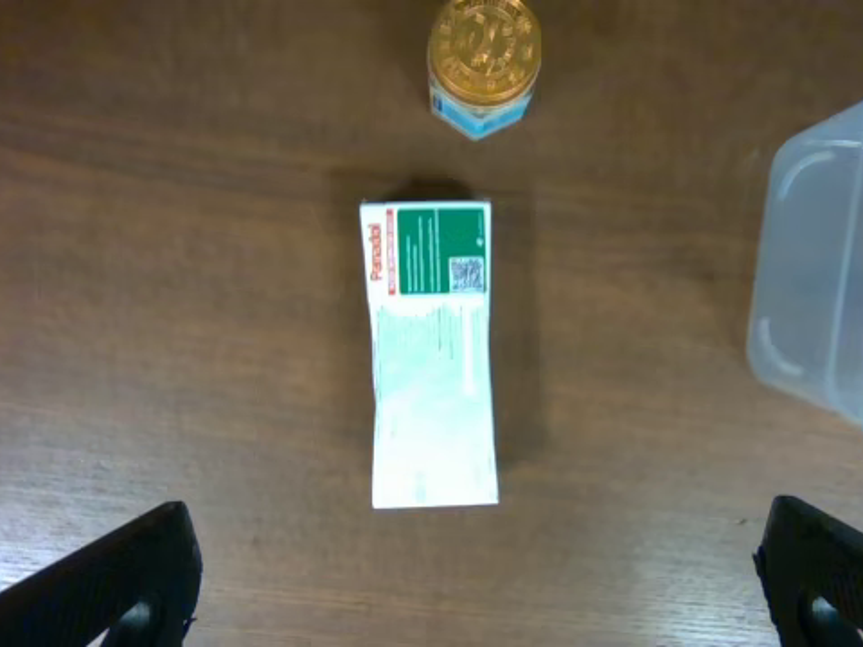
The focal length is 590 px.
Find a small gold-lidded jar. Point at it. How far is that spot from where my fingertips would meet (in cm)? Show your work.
Where the fingertips would meet: pixel (479, 531), depth: about 9.5 cm
Small gold-lidded jar: pixel (486, 44), depth: about 20.1 cm
Ahead = object depth - fingertip depth = 20.1 - 9.5 = 10.6 cm
Right of the fingertips: about 0.1 cm
Down from the fingertips: about -13.1 cm
Straight-line distance = sqrt(ahead^2 + right^2 + down^2) = sqrt(10.6^2 + 0.1^2 + (-13.1)^2) = 16.9 cm
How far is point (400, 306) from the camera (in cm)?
22.5
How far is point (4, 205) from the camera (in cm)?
24.3
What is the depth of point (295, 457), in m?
0.257
